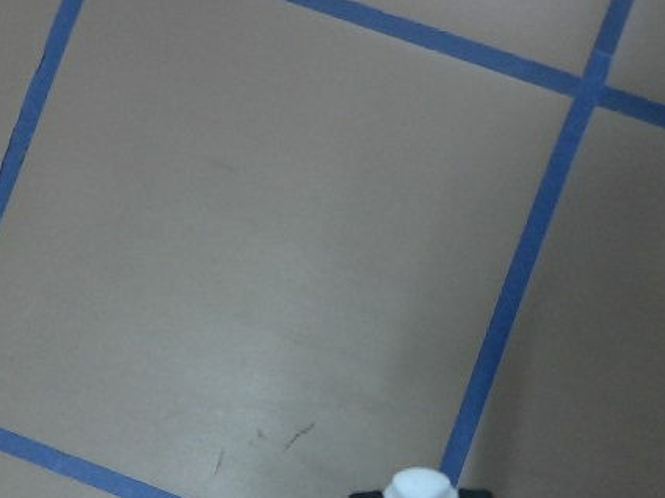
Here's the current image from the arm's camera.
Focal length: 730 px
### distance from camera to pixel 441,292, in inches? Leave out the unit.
12.9

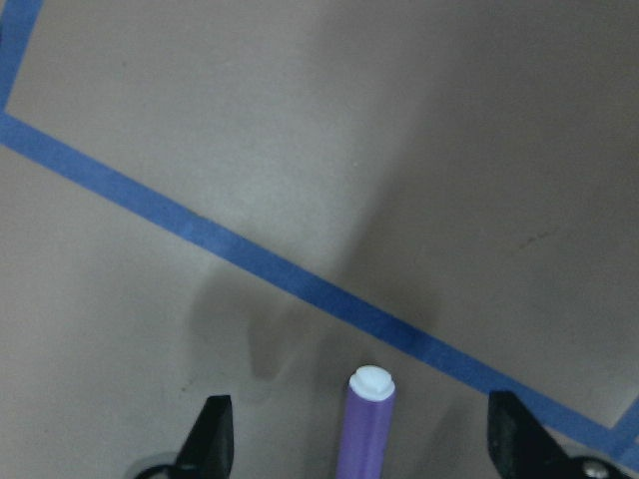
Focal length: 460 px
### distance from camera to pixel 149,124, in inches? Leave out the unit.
5.7

